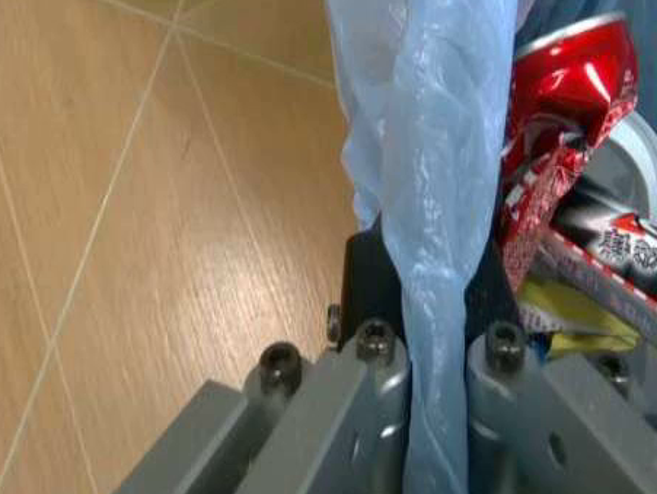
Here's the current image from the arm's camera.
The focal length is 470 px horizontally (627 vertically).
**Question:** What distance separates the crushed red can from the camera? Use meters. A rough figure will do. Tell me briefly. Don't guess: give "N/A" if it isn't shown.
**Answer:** Approximately 0.13 m.

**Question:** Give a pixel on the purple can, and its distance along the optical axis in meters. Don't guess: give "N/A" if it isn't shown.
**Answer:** N/A

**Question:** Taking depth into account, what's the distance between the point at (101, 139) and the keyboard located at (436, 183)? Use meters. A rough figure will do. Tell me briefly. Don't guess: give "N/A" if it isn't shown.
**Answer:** N/A

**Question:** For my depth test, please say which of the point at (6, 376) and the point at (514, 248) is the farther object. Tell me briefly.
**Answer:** The point at (6, 376), by depth.

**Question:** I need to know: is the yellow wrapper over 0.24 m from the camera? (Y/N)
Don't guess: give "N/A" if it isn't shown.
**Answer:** N

